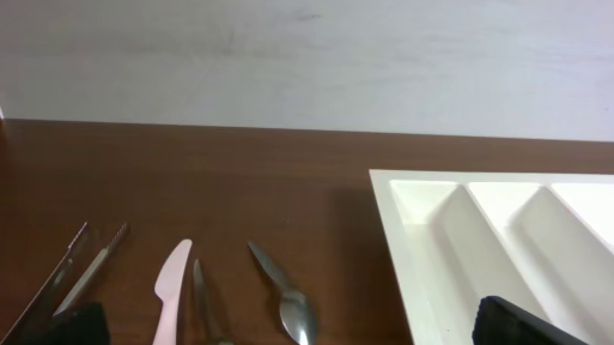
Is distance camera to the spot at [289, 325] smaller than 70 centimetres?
Yes.
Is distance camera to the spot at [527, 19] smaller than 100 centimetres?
Yes.
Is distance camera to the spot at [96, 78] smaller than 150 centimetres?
Yes.
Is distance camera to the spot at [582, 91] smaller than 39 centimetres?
No.
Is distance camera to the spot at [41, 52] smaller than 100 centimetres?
Yes.
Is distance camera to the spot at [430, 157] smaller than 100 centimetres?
Yes.
